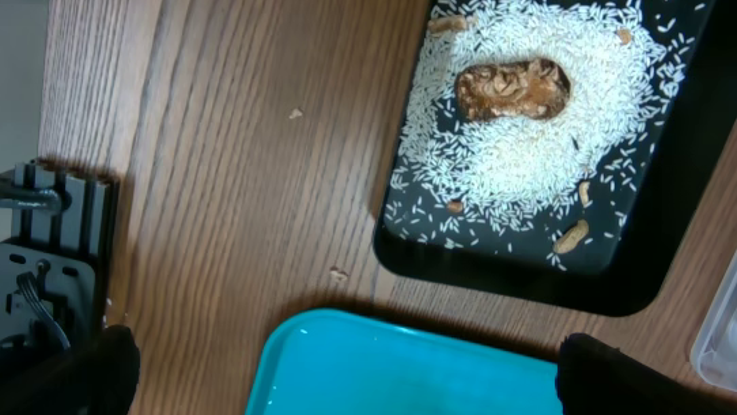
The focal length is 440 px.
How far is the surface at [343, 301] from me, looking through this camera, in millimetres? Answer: 327 millimetres
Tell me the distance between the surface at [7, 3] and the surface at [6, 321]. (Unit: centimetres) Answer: 96.3 centimetres
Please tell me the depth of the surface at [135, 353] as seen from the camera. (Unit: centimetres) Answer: 9.6 centimetres
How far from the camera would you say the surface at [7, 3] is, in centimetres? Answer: 90.5 centimetres
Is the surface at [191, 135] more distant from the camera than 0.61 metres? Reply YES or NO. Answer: NO
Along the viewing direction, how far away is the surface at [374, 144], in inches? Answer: 11.5 inches
